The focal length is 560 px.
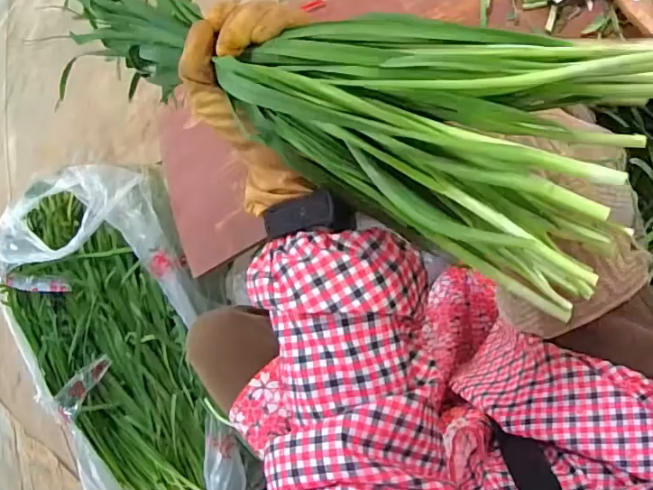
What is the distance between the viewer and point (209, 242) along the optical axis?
0.737m

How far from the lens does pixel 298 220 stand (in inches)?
14.06

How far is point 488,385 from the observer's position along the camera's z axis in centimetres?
46.9

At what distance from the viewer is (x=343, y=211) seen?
0.362 m

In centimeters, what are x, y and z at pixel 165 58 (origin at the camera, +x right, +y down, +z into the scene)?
(-12.6, -13.1, 38.2)

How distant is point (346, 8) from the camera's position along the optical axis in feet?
2.048

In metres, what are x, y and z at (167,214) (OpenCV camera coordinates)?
(-0.255, -0.043, 0.854)

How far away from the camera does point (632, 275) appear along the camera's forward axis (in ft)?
1.304

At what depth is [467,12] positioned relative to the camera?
54.5cm

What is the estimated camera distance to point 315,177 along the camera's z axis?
0.346 m

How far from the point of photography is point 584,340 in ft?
1.304

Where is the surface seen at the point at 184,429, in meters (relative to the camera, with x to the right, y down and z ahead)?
(-0.255, 0.304, 0.881)
